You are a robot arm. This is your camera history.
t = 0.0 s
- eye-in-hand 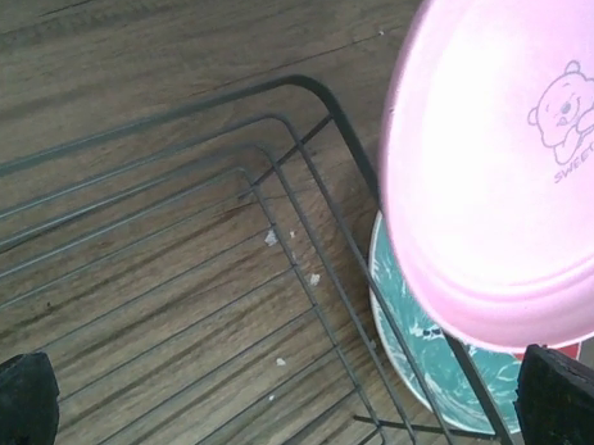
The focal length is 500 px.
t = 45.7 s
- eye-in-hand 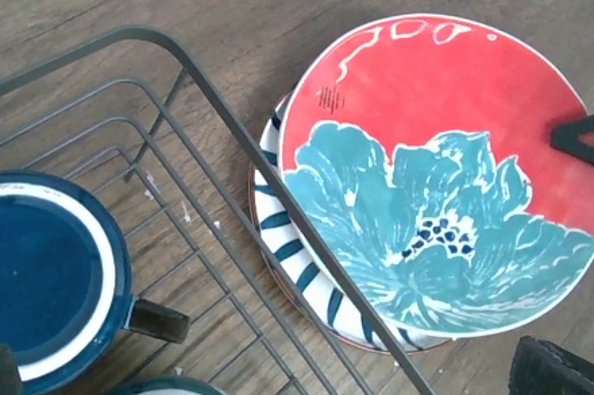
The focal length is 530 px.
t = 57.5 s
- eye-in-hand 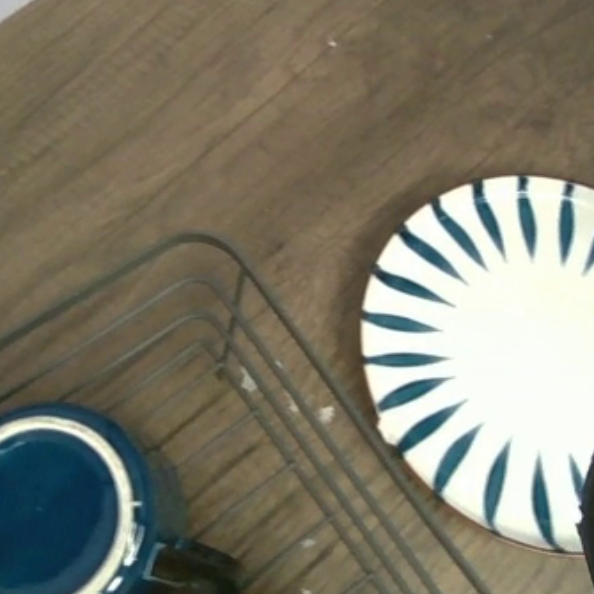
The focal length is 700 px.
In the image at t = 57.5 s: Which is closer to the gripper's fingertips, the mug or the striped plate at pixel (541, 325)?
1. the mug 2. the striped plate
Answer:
1.
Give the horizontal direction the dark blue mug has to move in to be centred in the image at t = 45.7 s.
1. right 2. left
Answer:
1.
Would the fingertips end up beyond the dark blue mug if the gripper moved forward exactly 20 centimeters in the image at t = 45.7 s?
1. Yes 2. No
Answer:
1.
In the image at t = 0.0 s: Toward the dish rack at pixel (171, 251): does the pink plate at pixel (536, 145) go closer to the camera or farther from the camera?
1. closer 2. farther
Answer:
2.
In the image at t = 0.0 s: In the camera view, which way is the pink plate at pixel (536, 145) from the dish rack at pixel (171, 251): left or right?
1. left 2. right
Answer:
2.
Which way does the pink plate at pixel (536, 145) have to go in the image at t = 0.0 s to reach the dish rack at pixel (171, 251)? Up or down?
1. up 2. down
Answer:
2.
